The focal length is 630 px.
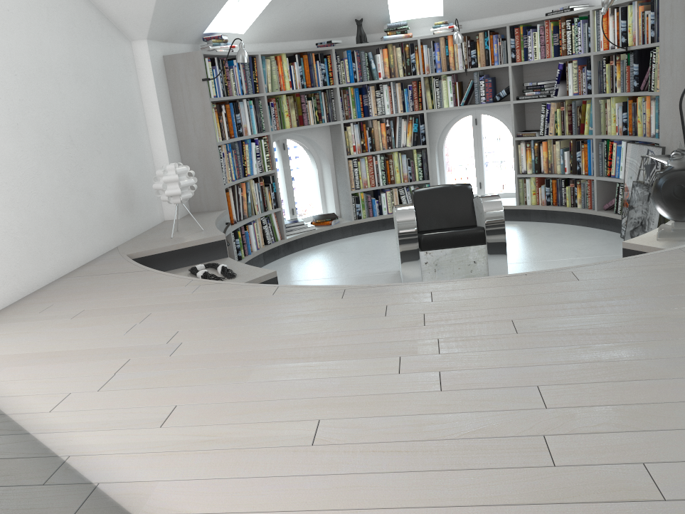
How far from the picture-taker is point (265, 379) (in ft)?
6.81

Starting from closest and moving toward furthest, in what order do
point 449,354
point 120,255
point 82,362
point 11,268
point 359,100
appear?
point 449,354 < point 82,362 < point 11,268 < point 120,255 < point 359,100

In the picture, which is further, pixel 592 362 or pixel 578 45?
pixel 578 45

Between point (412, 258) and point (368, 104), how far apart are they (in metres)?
2.66

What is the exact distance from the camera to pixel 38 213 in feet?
12.0

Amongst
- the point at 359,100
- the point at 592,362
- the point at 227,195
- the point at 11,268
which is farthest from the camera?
the point at 359,100

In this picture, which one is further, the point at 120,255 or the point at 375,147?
the point at 375,147

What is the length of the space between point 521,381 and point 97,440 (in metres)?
1.24

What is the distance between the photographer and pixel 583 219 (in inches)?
247

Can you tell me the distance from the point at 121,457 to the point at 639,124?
5172 mm

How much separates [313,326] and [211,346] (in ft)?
1.31

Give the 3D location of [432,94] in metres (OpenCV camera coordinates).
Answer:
(0.99, -1.79, 6.89)

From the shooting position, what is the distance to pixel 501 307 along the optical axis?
96.4 inches

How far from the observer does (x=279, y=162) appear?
51.2 ft

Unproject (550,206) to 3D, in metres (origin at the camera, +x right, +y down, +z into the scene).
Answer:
(2.18, -0.53, 6.58)

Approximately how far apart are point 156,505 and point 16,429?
2.38ft

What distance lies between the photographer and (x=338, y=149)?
6.99 metres

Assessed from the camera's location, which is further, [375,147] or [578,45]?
[375,147]

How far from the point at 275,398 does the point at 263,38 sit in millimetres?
5280

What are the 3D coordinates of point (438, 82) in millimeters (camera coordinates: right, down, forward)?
(1048, -1898, 6845)

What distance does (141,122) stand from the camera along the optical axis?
5.08m

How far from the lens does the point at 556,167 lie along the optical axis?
6.42 metres

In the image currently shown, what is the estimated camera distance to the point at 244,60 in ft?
17.2
